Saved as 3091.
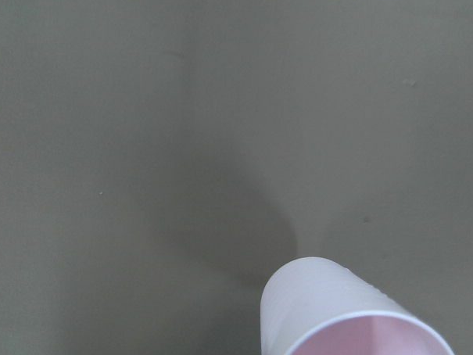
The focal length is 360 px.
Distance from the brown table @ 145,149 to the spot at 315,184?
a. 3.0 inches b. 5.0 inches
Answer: b
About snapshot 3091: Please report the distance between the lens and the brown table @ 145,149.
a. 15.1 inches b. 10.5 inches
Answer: b
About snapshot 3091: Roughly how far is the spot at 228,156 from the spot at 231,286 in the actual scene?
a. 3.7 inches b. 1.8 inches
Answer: a
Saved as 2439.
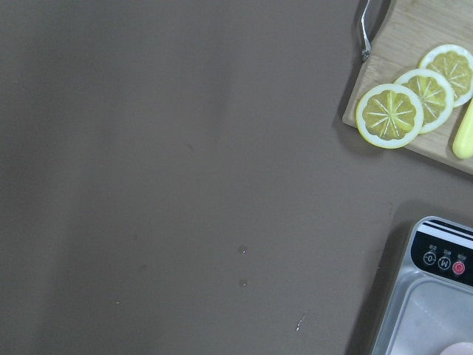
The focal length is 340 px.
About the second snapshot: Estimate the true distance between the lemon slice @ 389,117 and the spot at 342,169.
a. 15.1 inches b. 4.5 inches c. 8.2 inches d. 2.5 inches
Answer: d
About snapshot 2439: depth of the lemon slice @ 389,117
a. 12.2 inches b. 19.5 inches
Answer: a
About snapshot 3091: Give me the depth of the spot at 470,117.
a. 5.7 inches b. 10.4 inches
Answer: b
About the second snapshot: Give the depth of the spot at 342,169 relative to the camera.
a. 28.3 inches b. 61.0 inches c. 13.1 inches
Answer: c
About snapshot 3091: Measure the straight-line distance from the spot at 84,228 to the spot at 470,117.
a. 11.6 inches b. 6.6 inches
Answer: a
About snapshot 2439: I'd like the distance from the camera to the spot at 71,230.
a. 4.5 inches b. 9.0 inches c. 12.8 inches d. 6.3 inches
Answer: c
